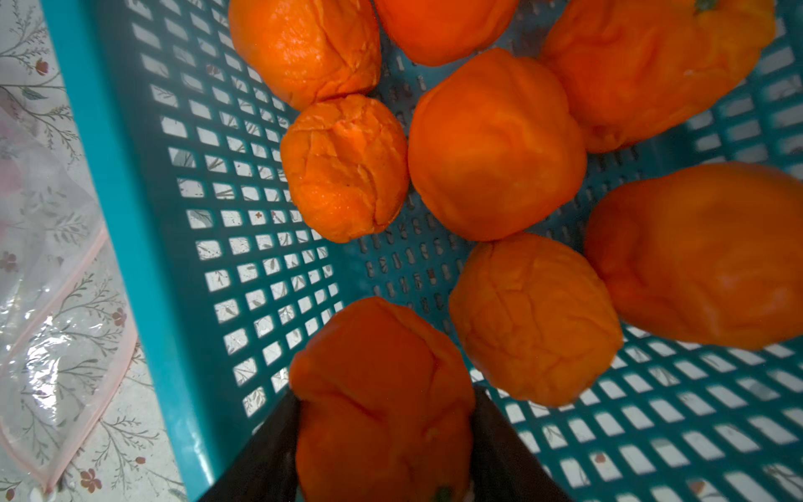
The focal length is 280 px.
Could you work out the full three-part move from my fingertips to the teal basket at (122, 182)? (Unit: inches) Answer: Left by 3.1 in, up by 2.6 in, forward by 0.7 in
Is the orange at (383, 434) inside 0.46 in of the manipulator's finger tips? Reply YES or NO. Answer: NO
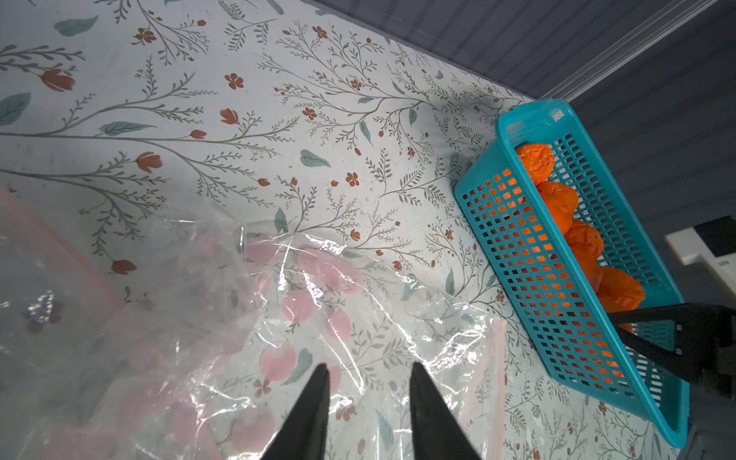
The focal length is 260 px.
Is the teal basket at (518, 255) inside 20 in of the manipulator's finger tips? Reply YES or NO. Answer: YES
